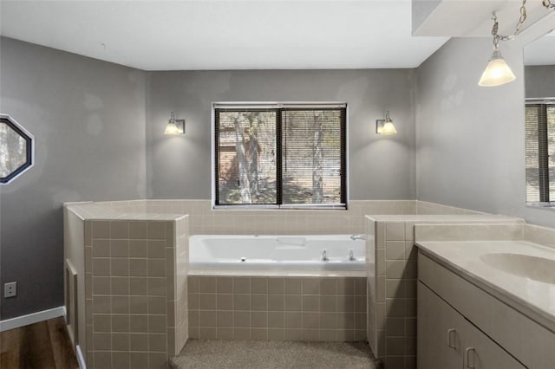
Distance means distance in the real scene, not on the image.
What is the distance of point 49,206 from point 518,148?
356cm

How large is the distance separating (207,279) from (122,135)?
6.50ft

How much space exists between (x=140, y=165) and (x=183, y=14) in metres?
1.66

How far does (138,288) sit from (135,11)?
189cm

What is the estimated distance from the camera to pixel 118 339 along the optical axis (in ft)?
5.56

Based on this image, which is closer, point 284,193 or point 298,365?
point 298,365

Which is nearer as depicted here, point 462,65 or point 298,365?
point 298,365

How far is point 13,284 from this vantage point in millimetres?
2412

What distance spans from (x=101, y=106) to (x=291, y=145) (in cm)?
197

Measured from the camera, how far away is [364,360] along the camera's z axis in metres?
1.66

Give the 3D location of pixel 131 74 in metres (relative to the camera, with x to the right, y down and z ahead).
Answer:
(-1.54, -1.17, 3.08)

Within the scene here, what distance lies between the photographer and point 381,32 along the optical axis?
2373 mm

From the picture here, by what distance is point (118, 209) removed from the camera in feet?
9.80

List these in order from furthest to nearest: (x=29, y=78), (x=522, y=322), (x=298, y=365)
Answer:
(x=29, y=78)
(x=298, y=365)
(x=522, y=322)

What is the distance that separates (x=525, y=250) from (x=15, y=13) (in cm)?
356

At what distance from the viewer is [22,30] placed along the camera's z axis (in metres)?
2.33

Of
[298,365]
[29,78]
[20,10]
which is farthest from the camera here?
[29,78]

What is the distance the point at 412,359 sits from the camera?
167 centimetres

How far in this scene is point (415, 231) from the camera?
1.64 m

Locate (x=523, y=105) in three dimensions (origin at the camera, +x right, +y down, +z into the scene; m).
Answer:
(1.42, -0.46, 1.68)

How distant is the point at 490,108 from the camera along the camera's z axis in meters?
1.97

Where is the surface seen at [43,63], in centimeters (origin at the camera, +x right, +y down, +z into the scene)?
(-206, -107, 257)

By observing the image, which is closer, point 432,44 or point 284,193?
point 432,44
